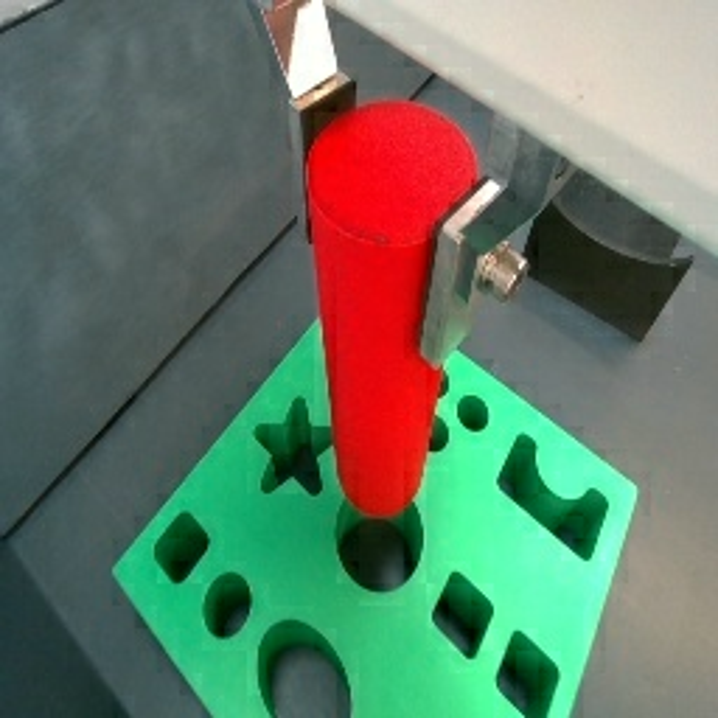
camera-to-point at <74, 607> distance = 29 centimeters
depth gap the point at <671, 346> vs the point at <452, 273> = 27 centimeters
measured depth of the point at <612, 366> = 38 centimeters
